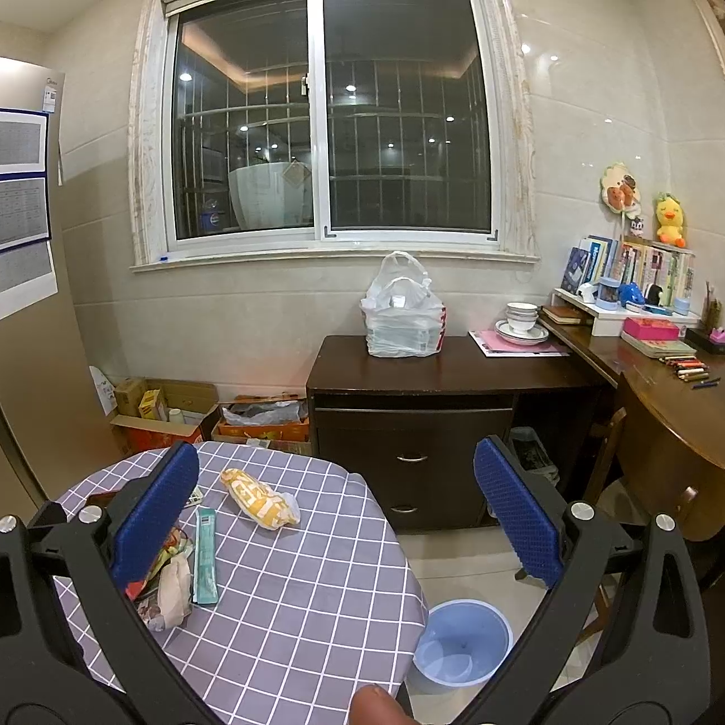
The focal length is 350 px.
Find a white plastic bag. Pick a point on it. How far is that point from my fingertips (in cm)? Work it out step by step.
Where the fingertips would meet: pixel (340, 439), depth ~ 12.9 cm
White plastic bag: pixel (405, 313), depth ~ 99.4 cm
Ahead = object depth - fingertip depth = 99.4 - 12.9 = 86.5 cm
Right of the fingertips ~ 19.9 cm
Down from the fingertips ~ -12.7 cm
Distance = sqrt(ahead**2 + right**2 + down**2) = sqrt(86.5**2 + 19.9**2 + (-12.7)**2) = 89.7 cm
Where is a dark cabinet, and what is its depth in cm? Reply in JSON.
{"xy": [419, 419], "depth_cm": 87.9}
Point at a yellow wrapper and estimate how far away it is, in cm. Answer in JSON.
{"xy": [260, 499], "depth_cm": 40.9}
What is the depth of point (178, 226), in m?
1.349
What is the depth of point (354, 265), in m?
1.188
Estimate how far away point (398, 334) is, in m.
1.034
